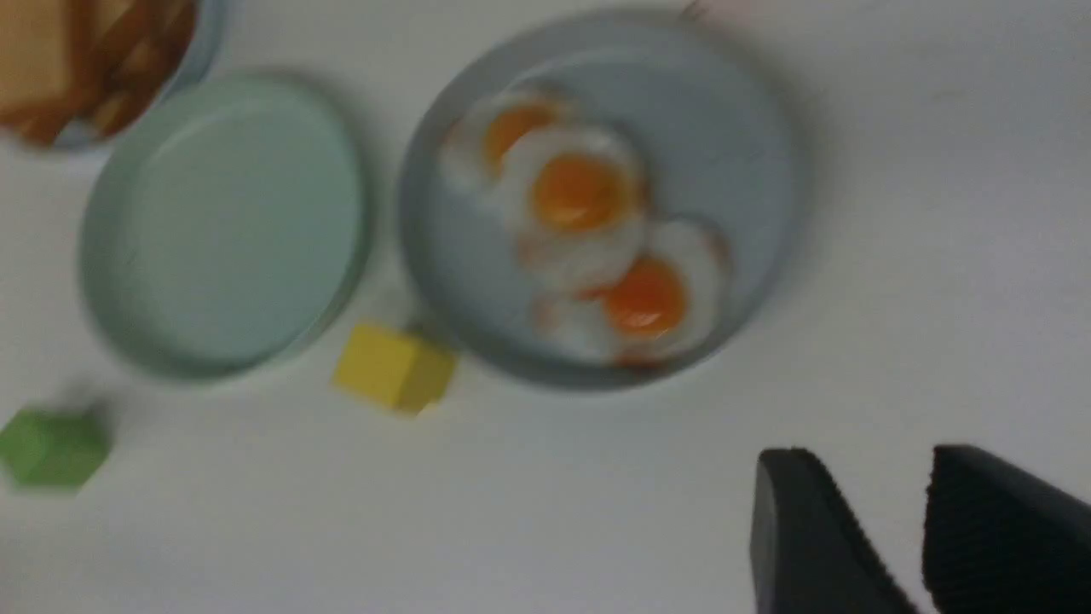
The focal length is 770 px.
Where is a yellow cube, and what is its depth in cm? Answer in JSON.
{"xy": [395, 369], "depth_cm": 33.3}
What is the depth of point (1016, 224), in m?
0.291
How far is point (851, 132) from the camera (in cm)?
32.3
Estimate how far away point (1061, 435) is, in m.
0.270
